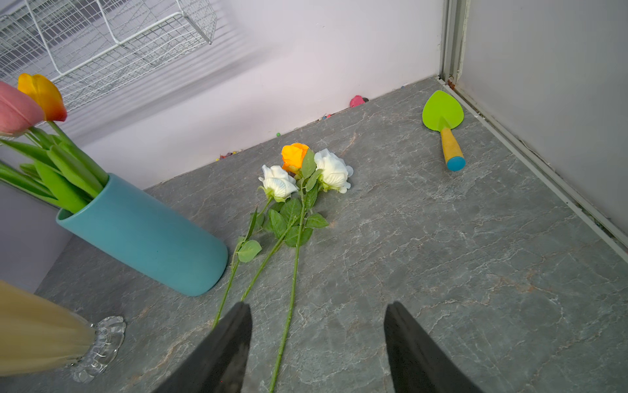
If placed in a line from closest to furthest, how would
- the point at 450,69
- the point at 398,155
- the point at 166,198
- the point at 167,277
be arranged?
the point at 167,277 < the point at 398,155 < the point at 450,69 < the point at 166,198

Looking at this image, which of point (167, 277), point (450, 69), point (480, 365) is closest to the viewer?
point (480, 365)

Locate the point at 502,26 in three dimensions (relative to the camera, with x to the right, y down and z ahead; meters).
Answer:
(0.323, -0.265, 0.377)

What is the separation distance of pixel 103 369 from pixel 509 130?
785mm

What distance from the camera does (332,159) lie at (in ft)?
1.243

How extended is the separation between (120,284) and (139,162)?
1.087 ft

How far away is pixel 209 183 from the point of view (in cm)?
57.0

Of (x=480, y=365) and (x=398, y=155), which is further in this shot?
(x=398, y=155)

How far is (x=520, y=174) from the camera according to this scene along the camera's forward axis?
32.8 centimetres

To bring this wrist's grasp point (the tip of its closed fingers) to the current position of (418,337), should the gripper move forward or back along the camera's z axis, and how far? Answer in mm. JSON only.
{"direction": "back", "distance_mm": 22}

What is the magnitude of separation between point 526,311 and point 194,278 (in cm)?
43.5

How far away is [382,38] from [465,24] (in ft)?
0.541

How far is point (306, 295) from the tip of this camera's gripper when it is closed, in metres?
0.247

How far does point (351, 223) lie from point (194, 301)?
0.973 feet

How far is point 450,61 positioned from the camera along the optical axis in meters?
0.497

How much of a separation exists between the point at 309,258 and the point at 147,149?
1.862 feet

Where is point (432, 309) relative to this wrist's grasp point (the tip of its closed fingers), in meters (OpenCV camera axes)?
(0.142, 0.083, 0.172)

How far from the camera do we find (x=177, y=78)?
19.74 inches

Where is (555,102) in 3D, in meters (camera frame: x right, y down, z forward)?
(0.344, -0.117, 0.312)

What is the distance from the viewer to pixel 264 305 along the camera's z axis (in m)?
0.334

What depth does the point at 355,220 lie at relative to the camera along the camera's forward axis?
0.372 metres

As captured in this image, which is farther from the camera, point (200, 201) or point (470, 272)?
point (200, 201)

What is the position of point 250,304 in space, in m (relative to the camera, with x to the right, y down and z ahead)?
(-0.100, 0.163, 0.342)

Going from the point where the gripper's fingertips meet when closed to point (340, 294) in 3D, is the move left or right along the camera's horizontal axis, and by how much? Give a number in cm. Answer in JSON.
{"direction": "right", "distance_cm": 3.5}

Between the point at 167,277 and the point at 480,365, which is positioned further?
the point at 167,277

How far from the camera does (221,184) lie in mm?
551

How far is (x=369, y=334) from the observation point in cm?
27.3
